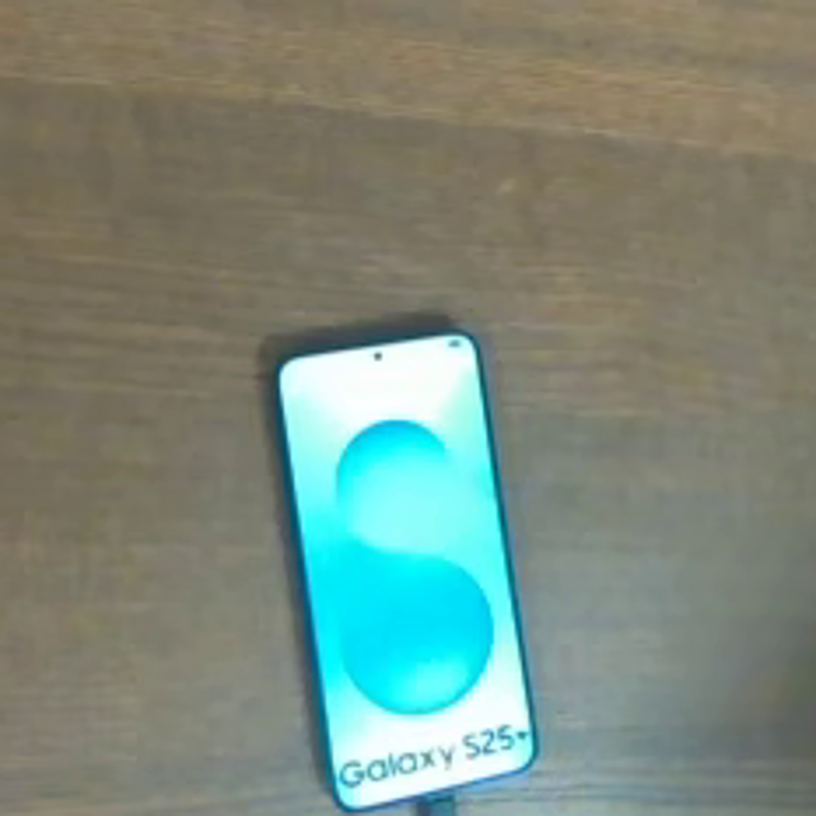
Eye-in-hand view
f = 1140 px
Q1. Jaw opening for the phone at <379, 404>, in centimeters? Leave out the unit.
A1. 7.5

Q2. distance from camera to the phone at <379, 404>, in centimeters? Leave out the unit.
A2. 39.8

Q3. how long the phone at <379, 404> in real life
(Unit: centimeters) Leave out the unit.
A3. 15.5

